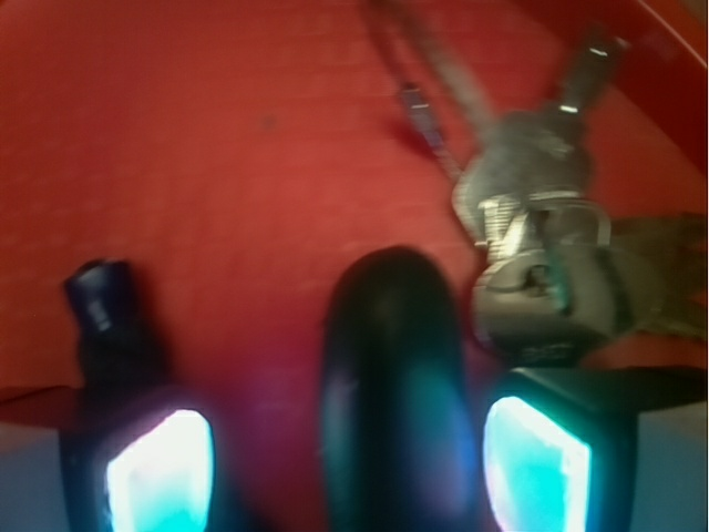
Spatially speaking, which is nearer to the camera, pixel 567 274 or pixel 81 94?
pixel 567 274

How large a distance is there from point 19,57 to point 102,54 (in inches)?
1.27

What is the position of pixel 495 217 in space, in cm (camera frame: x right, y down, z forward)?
(3.1, -1.0, 7.1)

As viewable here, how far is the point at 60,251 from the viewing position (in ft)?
0.280

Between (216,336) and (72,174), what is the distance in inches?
2.22

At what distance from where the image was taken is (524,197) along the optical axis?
2.79 inches

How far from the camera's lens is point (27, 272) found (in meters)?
0.086

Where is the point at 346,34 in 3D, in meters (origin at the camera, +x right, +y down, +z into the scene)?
(0.002, -0.056, 0.084)

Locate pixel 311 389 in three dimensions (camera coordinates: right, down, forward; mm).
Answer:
(-5, 24, 75)

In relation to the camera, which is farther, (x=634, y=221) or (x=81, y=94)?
(x=81, y=94)

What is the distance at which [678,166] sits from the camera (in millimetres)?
72

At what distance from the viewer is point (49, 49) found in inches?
3.70

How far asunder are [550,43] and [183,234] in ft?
0.310

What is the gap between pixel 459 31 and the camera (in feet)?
0.266

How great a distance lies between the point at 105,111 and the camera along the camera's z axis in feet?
0.291

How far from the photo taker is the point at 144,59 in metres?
0.089

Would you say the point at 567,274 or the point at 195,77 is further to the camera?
the point at 195,77

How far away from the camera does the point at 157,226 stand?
0.083 meters

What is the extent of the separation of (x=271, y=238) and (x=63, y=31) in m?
0.090

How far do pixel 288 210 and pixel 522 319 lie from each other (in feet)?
0.171

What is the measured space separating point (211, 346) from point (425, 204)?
0.055m
